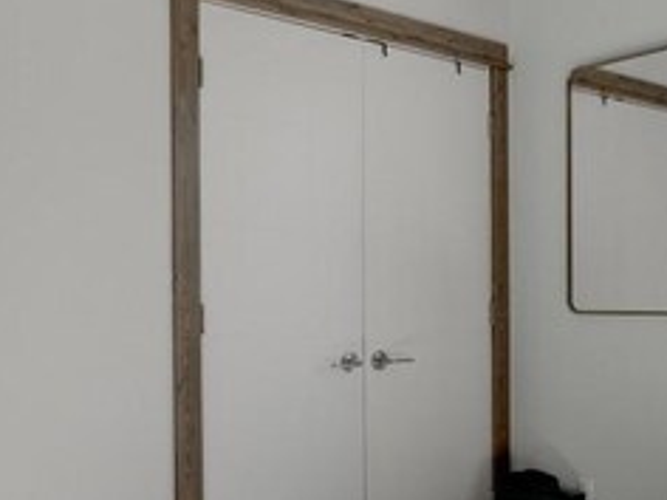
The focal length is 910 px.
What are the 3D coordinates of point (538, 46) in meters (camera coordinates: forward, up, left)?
(3.47, 0.78, -0.80)

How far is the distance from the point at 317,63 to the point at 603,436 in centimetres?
164

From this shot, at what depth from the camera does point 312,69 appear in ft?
10.0

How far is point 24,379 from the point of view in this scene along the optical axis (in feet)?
8.15

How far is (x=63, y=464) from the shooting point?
99.6 inches

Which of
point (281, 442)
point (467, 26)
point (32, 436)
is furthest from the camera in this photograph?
point (467, 26)

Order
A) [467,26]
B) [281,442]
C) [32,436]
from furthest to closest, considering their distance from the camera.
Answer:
[467,26] → [281,442] → [32,436]

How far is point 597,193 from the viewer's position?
323 centimetres

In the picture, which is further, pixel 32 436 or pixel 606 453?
pixel 606 453

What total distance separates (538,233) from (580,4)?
0.86 meters

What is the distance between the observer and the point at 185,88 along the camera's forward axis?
278cm

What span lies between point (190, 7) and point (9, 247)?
2.88 feet

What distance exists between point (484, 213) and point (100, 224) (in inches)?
59.7

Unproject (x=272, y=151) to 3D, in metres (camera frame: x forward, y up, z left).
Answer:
(2.96, 0.31, 0.18)

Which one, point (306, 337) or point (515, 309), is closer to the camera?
point (306, 337)

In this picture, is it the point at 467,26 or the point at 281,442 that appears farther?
the point at 467,26

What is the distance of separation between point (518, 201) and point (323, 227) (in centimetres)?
91

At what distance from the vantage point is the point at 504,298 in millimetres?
3543

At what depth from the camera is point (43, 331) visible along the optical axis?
2516 mm

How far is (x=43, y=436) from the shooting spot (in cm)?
251

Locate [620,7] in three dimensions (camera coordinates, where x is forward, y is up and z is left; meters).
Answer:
(3.14, 0.85, -1.02)

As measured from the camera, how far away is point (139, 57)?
2.71 meters

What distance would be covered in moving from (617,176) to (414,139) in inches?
29.2
